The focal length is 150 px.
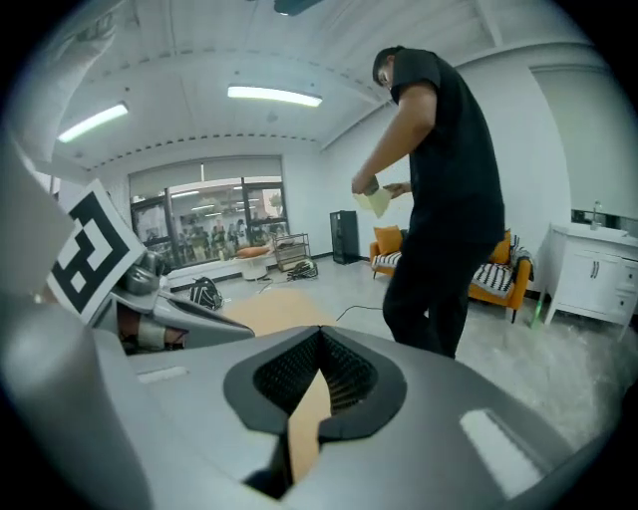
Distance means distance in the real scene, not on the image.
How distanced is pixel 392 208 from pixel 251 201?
2749 mm

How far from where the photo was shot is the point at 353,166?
2.599m

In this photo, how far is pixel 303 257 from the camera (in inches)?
122.53

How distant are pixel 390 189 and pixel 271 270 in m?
2.844

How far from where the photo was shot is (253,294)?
2038 millimetres

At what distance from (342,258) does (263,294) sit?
210.0cm

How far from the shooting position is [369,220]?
8.584 ft

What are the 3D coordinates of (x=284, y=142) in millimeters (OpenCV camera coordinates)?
(-814, -2425, 2793)

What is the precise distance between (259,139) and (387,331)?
3783 mm

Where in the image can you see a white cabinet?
(596,268)

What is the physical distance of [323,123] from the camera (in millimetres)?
2379

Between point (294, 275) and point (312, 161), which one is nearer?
point (294, 275)

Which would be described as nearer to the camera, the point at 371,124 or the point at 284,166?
the point at 371,124

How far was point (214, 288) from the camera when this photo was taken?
168.7cm

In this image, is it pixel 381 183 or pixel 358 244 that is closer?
pixel 381 183

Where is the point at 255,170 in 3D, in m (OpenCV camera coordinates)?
(-1.430, -1.804, 2.858)

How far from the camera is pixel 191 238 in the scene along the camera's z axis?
250.9cm

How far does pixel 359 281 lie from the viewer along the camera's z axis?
80.26 inches
